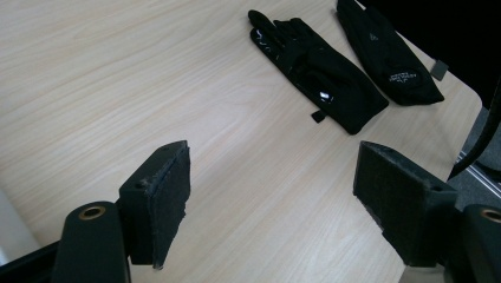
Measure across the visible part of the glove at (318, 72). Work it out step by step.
Physical size ~ 18.0 cm
Edge pixels: (274, 24), (364, 123)
Size in the image = sqrt((364 - 274)**2 + (123 - 24)**2) = 134 px
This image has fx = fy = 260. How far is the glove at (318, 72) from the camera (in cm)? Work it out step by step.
Distance = focal length * physical size / size in the image = 260 * 18.0 / 134 = 34.9 cm
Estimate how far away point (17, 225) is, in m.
0.192
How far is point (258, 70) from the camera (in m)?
0.324
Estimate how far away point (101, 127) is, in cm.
24.6
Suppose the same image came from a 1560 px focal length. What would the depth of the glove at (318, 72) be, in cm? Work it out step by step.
Distance = focal length * physical size / size in the image = 1560 * 18.0 / 134 = 209.6 cm
